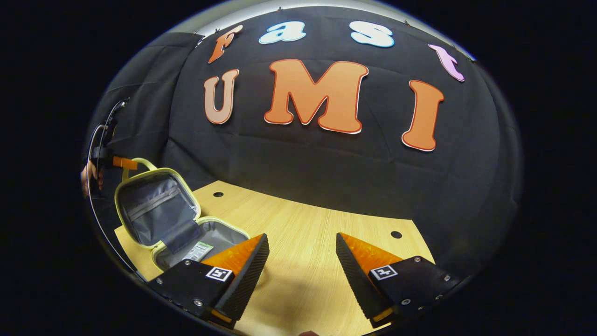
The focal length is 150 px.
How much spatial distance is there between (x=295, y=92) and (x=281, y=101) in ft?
0.222

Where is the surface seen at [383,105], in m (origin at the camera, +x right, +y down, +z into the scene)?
(0.287, -0.264, 0.417)

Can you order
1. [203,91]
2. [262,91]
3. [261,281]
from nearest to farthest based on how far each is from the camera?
[261,281], [262,91], [203,91]

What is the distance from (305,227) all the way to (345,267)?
0.435 m

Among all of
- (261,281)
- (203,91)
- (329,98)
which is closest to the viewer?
(261,281)

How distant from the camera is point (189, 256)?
25.5 cm

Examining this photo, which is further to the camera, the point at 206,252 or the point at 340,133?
the point at 340,133

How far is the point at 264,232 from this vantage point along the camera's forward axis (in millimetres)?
466

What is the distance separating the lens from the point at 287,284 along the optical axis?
0.898 feet

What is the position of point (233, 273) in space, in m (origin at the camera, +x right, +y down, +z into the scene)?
(-0.045, 0.076, 0.071)

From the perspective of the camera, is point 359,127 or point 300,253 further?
point 359,127

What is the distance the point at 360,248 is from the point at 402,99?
21.97 inches

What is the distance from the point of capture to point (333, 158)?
546 millimetres

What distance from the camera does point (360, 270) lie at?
76 mm

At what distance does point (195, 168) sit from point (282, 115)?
0.657 m

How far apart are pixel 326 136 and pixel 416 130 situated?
350 millimetres

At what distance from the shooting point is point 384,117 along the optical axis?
0.433 m

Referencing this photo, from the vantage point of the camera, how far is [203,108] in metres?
0.618

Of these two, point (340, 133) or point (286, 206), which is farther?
point (286, 206)

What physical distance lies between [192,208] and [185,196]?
0.168 feet

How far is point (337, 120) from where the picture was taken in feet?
1.581

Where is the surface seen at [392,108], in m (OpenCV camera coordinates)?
(0.318, -0.253, 0.412)

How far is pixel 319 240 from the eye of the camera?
45.6 cm
